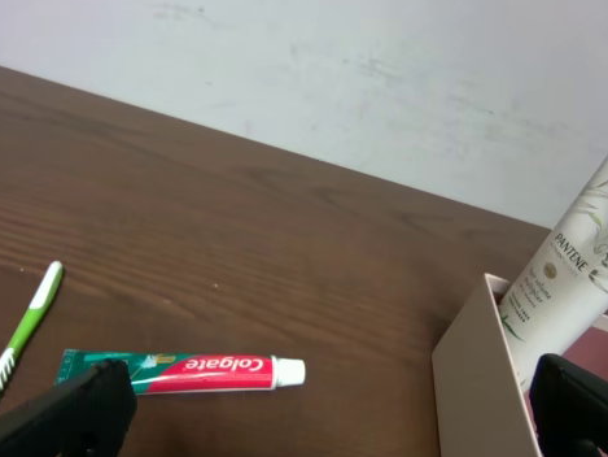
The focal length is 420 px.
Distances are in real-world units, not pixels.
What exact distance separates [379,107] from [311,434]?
1.449ft

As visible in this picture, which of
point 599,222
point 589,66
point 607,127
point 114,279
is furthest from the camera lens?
point 607,127

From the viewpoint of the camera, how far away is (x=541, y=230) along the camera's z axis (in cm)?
64.9

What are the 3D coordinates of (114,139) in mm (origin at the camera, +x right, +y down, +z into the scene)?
(-221, -104, 501)

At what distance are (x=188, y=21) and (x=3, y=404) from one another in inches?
18.36

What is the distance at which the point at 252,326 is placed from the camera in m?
0.322

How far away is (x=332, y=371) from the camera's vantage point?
0.307 metres

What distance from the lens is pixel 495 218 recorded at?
634 mm

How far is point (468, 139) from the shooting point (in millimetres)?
592

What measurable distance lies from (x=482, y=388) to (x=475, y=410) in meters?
0.015

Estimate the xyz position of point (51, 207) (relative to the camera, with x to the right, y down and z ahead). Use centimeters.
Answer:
(-21.9, -1.8, 37.2)

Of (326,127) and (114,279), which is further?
(326,127)

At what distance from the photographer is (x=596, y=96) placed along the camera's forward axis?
54.8 centimetres

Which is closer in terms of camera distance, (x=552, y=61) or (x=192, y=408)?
(x=192, y=408)

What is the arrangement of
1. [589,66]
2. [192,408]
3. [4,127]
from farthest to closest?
[589,66] → [4,127] → [192,408]

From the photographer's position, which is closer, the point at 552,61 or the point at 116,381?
the point at 116,381

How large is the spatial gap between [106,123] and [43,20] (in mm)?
162

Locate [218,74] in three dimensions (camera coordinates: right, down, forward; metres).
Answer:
(-0.114, -0.205, 0.566)

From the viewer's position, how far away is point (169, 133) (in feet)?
1.816

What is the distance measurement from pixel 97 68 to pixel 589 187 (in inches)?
23.01

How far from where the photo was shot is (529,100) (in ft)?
1.827

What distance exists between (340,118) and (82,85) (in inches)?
13.99

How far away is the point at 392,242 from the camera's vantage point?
489 mm
